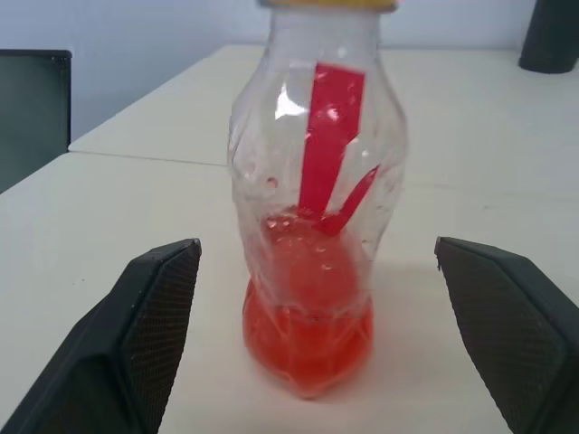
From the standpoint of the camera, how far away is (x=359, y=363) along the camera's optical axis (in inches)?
6.13

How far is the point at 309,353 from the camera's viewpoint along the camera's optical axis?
132 mm

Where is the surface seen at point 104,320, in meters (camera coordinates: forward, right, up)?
(0.061, -0.032, -0.018)

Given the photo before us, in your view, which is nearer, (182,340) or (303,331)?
(182,340)

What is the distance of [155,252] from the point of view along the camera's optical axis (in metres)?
0.08

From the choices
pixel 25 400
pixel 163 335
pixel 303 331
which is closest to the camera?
pixel 25 400

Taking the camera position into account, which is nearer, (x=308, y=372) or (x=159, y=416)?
(x=159, y=416)

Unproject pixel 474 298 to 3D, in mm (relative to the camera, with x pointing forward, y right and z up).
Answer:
(82, 43, -19)

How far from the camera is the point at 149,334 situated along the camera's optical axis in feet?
0.22

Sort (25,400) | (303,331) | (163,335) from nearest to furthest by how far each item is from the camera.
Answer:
(25,400), (163,335), (303,331)

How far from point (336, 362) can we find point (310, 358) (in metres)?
0.01

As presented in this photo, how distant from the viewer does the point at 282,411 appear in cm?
14.8

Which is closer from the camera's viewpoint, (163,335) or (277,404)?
(163,335)

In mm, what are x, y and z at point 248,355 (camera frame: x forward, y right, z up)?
(163, -19, -63)

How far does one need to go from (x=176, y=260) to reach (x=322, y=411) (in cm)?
10.4

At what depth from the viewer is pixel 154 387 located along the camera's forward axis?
6.9 centimetres

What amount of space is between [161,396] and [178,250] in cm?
3.2

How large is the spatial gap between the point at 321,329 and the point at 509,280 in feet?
0.25

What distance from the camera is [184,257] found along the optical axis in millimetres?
88

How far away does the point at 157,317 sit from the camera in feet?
0.23

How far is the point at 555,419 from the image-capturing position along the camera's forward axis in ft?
0.20

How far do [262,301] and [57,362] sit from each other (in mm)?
85
